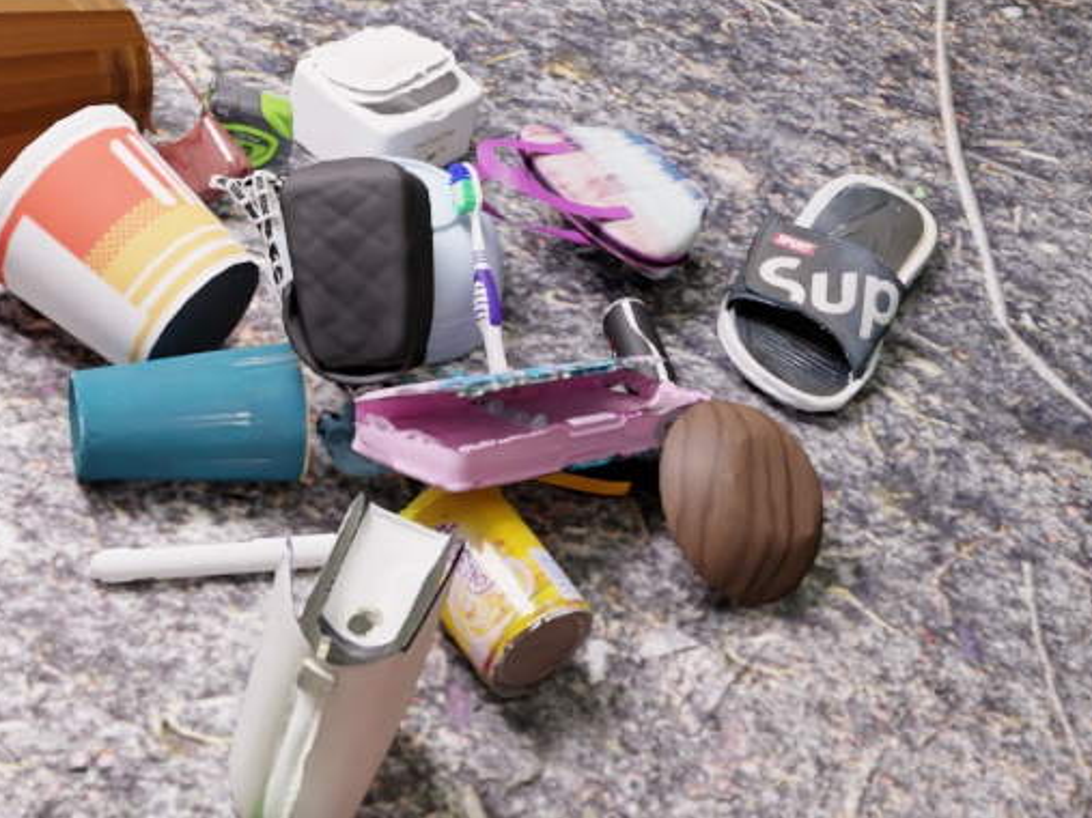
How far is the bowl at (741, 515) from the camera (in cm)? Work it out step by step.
Edges: (737, 402), (739, 606)
True size parallel to the image plane ≈ 11.4 cm
Apparent size = √((739 - 737)² + (606 - 402)²) = 204 px
Focal length ≈ 1980 px
Depth = focal length × true size / apparent size = 1980 × 11.4 / 204 = 110.6 cm
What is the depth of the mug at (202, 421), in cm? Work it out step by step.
Edges: (68, 412), (306, 412)
True size parallel to the image plane ≈ 12.9 cm
Apparent size = 306 - 68 = 238 px
Depth = focal length × true size / apparent size = 1980 × 12.9 / 238 = 107.3 cm
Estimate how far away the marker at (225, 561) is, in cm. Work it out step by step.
Edges: (86, 568), (331, 551)
True size parallel to the image plane ≈ 12.9 cm
Apparent size = √((331 - 86)² + (568 - 551)²) = 246 px
Depth = focal length × true size / apparent size = 1980 × 12.9 / 246 = 103.8 cm
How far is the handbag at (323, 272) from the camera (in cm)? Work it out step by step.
Edges: (348, 157), (348, 388)
True size parallel to the image plane ≈ 12.7 cm
Apparent size = 388 - 157 = 231 px
Depth = focal length × true size / apparent size = 1980 × 12.7 / 231 = 108.9 cm
